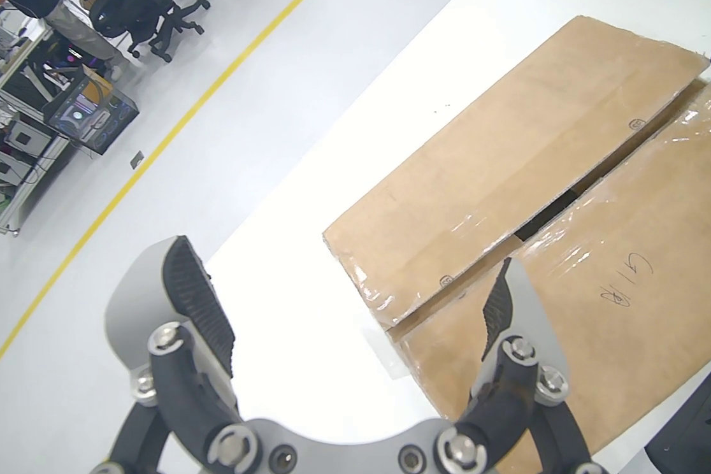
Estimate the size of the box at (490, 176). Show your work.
Real size ≈ 30.8 cm
Edge pixels: (357, 287), (654, 41)
Size in pixels = √((654 − 357)² + (287 − 41)²) = 386 px
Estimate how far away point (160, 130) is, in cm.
200.6
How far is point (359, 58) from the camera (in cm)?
150.8
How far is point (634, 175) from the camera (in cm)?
19.4
